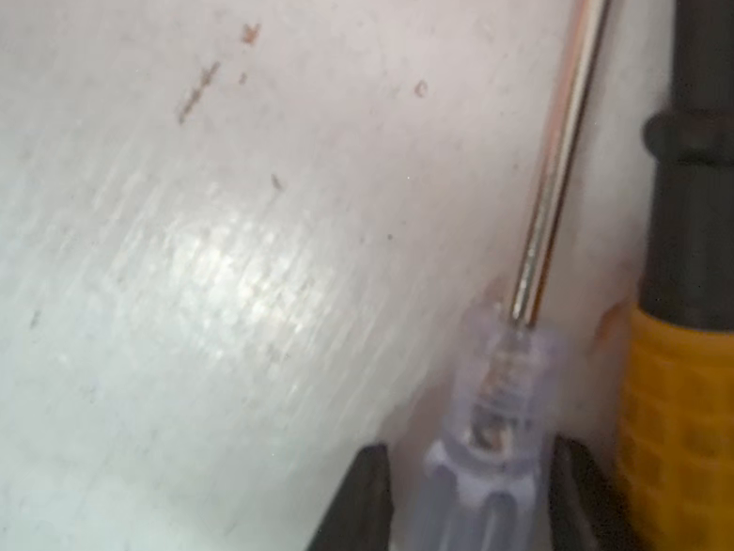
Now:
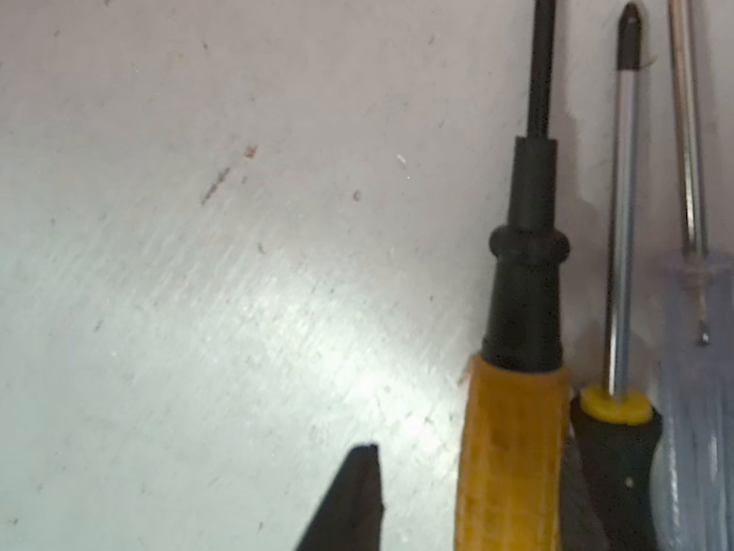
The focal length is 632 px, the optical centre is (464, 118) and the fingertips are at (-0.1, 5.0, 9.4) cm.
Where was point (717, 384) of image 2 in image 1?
out of view
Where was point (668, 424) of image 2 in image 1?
out of view
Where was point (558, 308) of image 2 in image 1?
out of view
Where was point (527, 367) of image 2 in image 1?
[727, 323]
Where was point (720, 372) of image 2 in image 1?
out of view
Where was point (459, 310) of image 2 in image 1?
[584, 249]
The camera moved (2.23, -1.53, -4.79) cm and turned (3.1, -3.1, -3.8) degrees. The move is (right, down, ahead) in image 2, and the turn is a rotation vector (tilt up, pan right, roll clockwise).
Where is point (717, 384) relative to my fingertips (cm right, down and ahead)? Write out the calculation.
Match in image 1: out of view, so can't triangulate
Depth ≈ 12.2 cm
Right of the camera ≈ 4.9 cm
Down from the camera ≈ 4.8 cm
From the fingertips = (right, down, depth) − fingertips = (4.9, 4.8, 12.2) − (-0.1, 5.0, 9.4) = (5.0, -0.2, 2.8) cm
Between the fingers? no
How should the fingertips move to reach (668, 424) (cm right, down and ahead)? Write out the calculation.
Match in image 1: out of view, so can't triangulate
Depth ≈ 12.4 cm
Right of the camera ≈ 4.0 cm
Down from the camera ≈ 5.6 cm
From the fingertips = (right, down, depth) − fingertips = (4.0, 5.6, 12.4) − (-0.1, 5.0, 9.4) = (4.1, 0.6, 3.0) cm
Between the fingers? no
